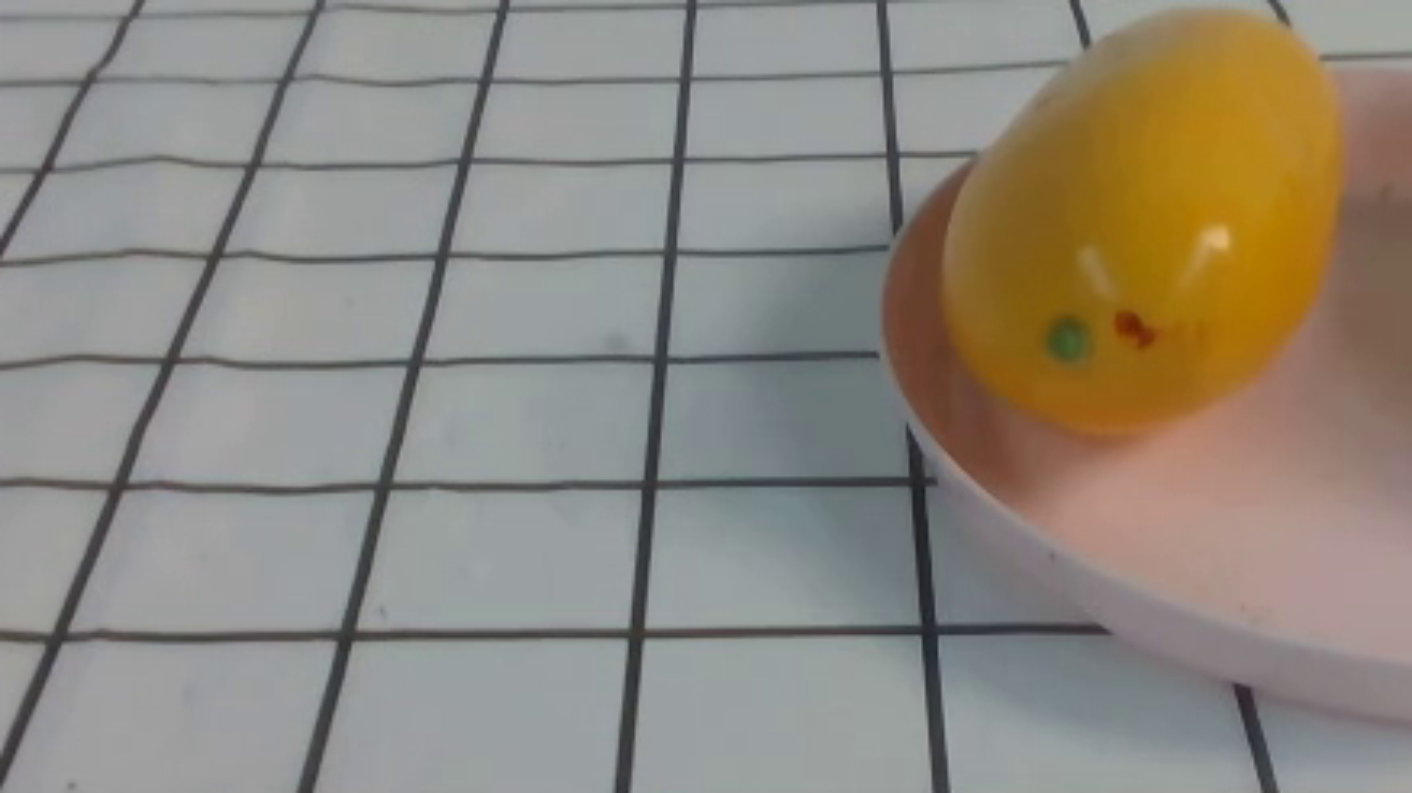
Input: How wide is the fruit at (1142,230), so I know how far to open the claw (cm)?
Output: 5.9
